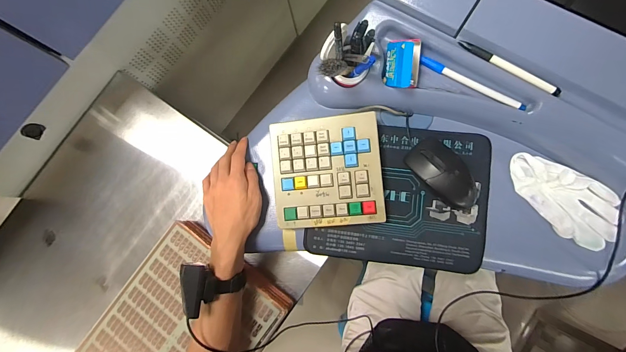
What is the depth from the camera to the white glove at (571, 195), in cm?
39.7
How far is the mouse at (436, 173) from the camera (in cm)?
41.2
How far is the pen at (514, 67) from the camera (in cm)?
36.8
